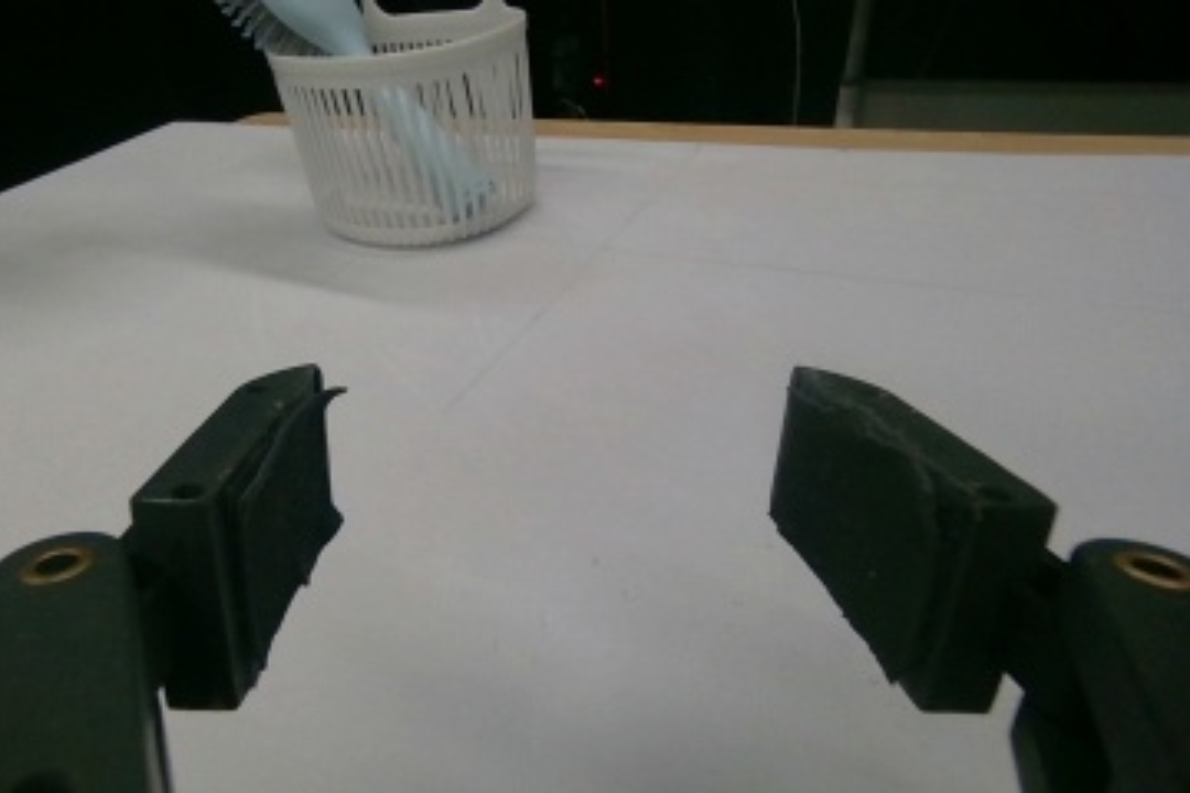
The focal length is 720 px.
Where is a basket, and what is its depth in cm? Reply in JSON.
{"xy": [411, 117], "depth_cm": 31.7}
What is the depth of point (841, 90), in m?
1.465
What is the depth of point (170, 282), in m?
0.377
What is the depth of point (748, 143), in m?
0.428
